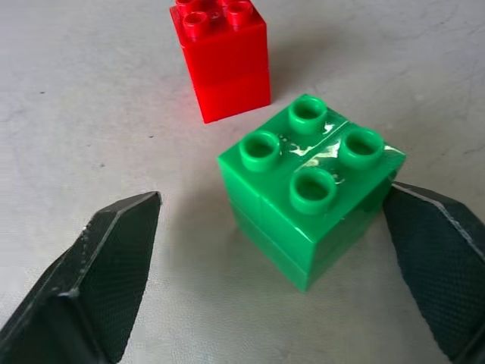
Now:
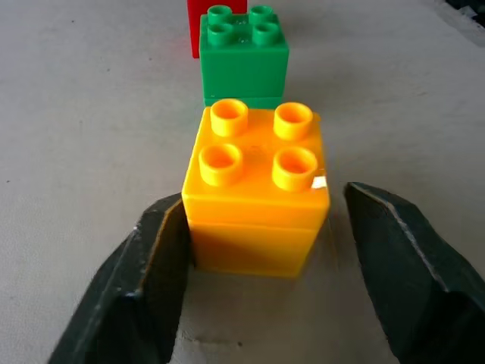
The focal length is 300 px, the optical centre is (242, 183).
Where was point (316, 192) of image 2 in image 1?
moved
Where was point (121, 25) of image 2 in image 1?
[101, 84]
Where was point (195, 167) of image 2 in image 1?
moved
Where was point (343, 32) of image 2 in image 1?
[385, 38]
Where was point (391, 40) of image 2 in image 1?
[452, 39]
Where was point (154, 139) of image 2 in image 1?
[193, 288]
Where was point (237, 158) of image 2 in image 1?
moved
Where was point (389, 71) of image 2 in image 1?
[469, 96]
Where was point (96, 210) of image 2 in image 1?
out of view
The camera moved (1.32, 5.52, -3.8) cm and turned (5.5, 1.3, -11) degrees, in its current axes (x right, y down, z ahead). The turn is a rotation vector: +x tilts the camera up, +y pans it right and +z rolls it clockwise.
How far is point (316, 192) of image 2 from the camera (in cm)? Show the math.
Match in image 1: it moved, so can't triangulate
Depth ~ 6.9 cm
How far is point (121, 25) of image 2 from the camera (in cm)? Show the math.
Match in image 1: (101, 84)
Lens distortion: small
Without the rotation = (101, 84) rotated by (-5.5, -1.3, 11) degrees = (116, 89)
Disparity in y = 89 - 25 = 64 px
Pixels from centre = 89 - 183 = -94 px
Depth = (focal length * move down - pixels from centre * move ahead) / disparity = (300 * 5.52 - (-94) * (-3.8)) / 64 = (1656 - 357.2) / 64 = 1298.8 / 64 = 20.3 cm
